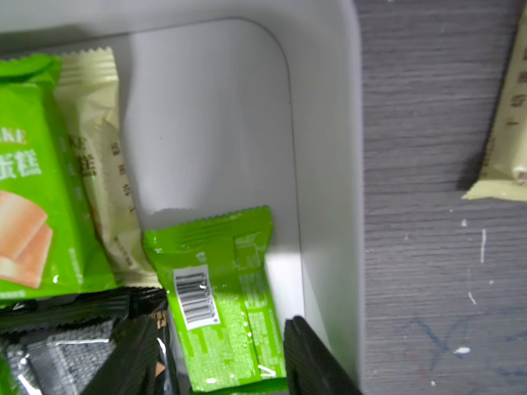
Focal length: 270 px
Q: Which direction in the image, down or up, should the pale yellow packet at (x=87, y=87) be moved toward the storage box at (x=225, y=19)?
A: Up
Q: In this photo, with respect to the pale yellow packet at (x=87, y=87), does the storage box at (x=225, y=19) appear left or right?
A: Right
